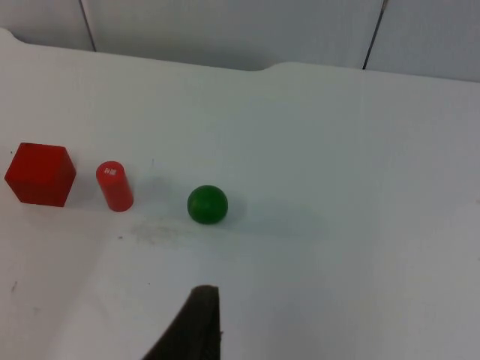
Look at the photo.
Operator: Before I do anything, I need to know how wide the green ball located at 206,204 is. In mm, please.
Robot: 44
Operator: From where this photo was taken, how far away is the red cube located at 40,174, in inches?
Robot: 19
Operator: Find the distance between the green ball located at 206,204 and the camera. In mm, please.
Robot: 487
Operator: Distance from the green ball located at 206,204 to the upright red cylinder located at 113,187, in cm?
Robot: 10
